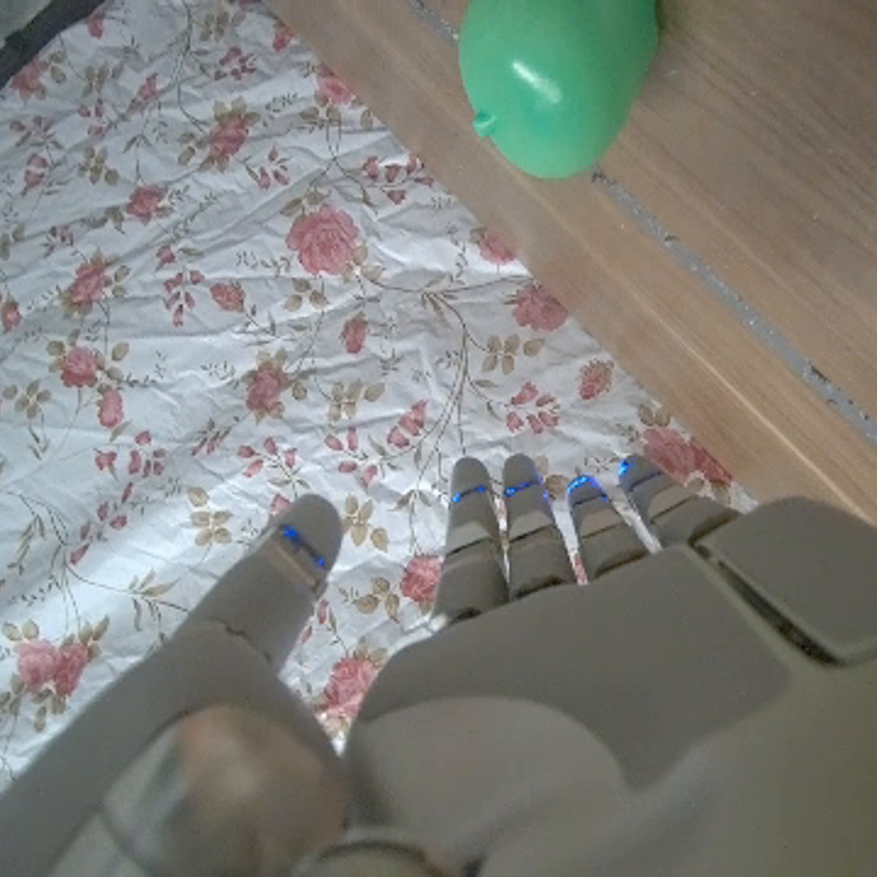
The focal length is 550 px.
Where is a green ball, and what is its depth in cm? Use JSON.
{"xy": [551, 52], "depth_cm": 18.9}
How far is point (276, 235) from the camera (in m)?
0.654
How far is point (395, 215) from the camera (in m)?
0.642
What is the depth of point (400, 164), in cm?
65.0
